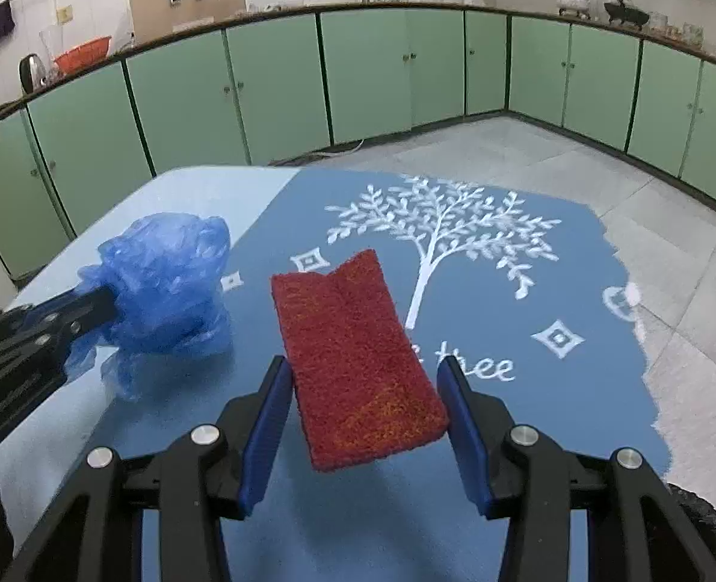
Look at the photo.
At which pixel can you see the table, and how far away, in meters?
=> (364,544), 0.134 m
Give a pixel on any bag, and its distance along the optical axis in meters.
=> (169,282), 0.165 m
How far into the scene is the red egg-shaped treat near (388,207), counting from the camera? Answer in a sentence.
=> I can't answer that: there isn't a red egg-shaped treat in the photo.
